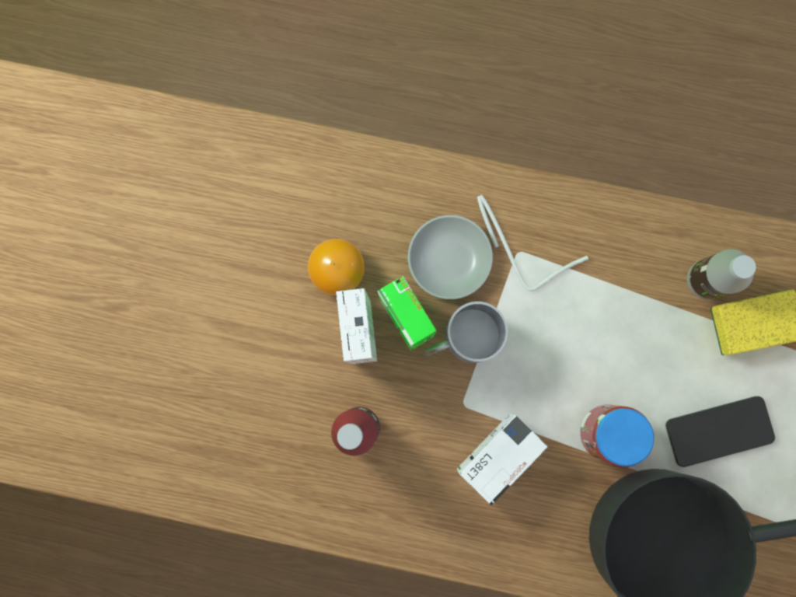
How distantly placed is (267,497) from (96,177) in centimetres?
53.5

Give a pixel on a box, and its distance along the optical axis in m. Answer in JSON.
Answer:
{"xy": [406, 312], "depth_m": 1.221}

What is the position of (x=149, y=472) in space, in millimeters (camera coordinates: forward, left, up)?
(1381, 359, -251)

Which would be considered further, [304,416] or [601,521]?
[304,416]

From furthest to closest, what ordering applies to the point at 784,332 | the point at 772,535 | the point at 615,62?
the point at 615,62 > the point at 784,332 > the point at 772,535

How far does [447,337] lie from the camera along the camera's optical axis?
4.318 ft

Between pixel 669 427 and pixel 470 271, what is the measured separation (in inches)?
14.22

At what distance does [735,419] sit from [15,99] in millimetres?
1158

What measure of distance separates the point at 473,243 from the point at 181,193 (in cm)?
43.8

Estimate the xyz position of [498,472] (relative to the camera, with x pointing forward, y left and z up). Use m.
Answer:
(1.296, -0.137, -0.236)

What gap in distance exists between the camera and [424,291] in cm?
139.9

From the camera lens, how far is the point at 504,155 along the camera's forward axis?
6.998ft

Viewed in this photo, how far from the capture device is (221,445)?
4.538ft

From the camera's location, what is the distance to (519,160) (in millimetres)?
2131

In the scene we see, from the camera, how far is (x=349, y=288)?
1350mm

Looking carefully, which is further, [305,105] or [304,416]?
[305,105]

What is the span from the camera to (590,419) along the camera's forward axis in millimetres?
1325

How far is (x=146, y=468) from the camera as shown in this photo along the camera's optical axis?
4.533 ft

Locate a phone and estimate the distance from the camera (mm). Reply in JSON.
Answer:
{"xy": [720, 431], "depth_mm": 1366}
